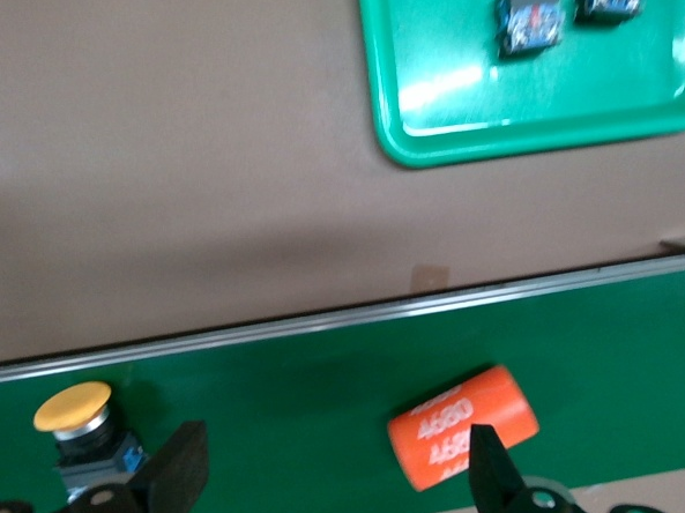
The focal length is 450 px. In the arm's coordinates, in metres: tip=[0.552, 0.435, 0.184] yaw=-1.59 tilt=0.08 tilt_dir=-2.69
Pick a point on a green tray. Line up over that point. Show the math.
Green tray: pixel (655, 74)
Where the gripper would land: (346, 332)
Gap right in the picture ~ 0.229 m
Gap up in the picture ~ 0.168 m
Picture right, in the arm's axes = (cos(yaw), sin(yaw)) = (cos(-1.59), sin(-1.59)) = (-0.019, -1.000)
Picture up, in the arm's axes = (-sin(yaw), cos(yaw)) = (1.000, -0.019)
Move = gap right * picture right + gap up * picture up = 0.229 * (-0.019, -1.000) + 0.168 * (1.000, -0.019) = (0.164, -0.232) m
Goal = tip + move = (0.552, 0.435) + (0.164, -0.232) = (0.716, 0.203) m
Distance to move = sqrt(0.164**2 + (-0.232)**2) = 0.284 m
Lined up already (within 0.02 m)? 0.284 >= 0.02, so no
